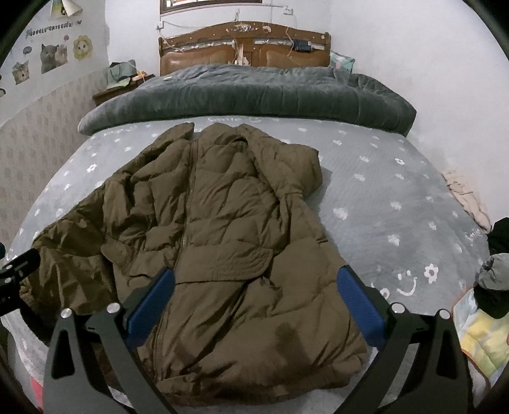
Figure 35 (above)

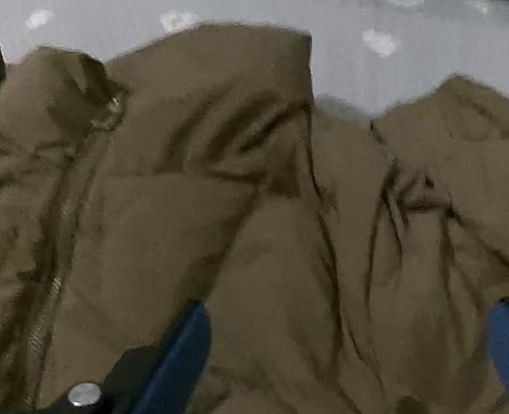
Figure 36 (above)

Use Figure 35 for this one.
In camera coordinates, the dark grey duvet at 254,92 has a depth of 0.761 metres.
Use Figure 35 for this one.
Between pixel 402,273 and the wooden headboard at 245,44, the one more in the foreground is pixel 402,273.
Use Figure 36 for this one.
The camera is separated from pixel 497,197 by 0.227 metres.
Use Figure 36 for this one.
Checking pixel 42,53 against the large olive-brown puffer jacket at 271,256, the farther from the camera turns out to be pixel 42,53.
